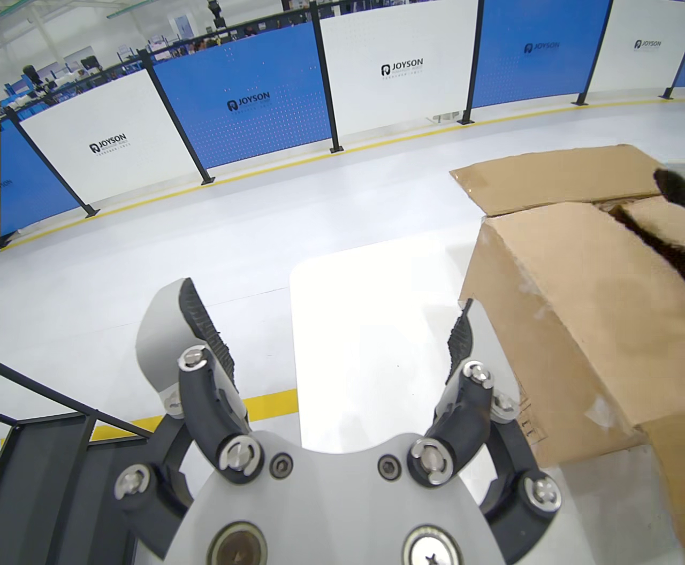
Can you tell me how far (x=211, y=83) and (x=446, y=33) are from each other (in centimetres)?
212.8

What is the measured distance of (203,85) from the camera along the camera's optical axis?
2.15 m

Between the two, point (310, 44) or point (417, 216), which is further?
point (310, 44)

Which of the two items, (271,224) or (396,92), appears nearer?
(271,224)

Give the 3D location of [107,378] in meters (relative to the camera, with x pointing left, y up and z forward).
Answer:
(1.165, -0.473, 1.265)

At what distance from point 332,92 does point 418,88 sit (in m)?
0.85

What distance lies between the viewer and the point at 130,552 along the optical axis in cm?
74.5

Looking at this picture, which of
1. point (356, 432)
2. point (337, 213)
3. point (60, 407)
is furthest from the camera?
point (337, 213)

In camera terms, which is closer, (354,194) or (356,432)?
(356,432)

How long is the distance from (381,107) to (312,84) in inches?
27.67

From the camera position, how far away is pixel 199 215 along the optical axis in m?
2.24

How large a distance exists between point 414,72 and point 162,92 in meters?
2.30

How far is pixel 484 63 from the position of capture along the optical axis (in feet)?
7.58

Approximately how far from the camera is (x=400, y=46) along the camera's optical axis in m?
2.15

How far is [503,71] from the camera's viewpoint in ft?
7.77

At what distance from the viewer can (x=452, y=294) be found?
1.389ft

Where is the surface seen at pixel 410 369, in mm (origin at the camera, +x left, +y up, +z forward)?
(-108, -113, 351)

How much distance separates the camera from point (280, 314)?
1360mm

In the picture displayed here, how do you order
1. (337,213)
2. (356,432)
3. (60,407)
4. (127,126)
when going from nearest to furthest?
(356,432), (60,407), (337,213), (127,126)

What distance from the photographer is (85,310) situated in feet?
5.40

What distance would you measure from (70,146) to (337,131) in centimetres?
263.8

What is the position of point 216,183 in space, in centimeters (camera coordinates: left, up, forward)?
(120.6, 108.6, 263.2)

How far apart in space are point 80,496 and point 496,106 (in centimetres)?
428.5
